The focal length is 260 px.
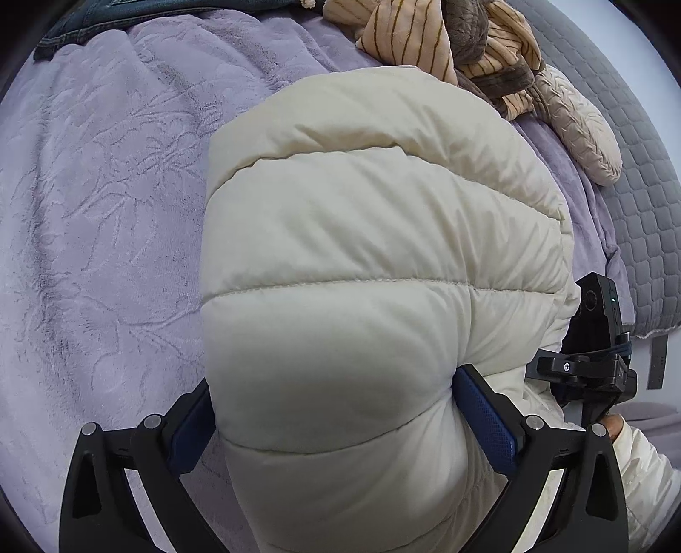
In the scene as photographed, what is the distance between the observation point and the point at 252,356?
0.069 meters

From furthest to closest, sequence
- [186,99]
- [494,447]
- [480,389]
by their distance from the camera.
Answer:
[186,99] > [480,389] > [494,447]

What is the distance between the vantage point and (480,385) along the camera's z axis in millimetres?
86

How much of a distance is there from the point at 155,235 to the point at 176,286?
0.028m

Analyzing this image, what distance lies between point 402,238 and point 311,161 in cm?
3.9

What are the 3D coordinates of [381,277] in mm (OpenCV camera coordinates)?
(11, -4, 78)

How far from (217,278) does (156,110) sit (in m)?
0.131

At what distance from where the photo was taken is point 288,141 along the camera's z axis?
0.078 meters

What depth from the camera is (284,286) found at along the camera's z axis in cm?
7.1

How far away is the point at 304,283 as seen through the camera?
0.072m

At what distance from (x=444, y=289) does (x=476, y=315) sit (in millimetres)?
23

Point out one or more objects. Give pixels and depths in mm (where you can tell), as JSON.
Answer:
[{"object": "cream puffer jacket", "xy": [375, 264], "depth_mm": 77}, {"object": "lilac plush blanket", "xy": [106, 212]}, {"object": "striped garment", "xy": [408, 38]}]

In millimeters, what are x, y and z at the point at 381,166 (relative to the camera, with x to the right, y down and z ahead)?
(13, -40, 79)

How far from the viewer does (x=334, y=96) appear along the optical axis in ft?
0.269

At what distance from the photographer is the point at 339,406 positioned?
7.4 cm

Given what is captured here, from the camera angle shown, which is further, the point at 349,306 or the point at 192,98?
the point at 192,98

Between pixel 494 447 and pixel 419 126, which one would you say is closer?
pixel 494 447

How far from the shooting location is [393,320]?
0.247ft
